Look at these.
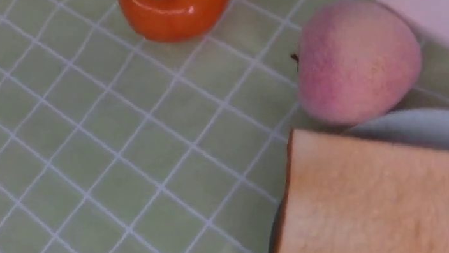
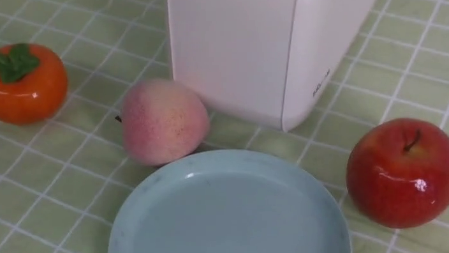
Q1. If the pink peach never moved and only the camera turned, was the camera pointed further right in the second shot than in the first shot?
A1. yes

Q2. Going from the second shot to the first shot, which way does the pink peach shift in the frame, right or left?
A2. right

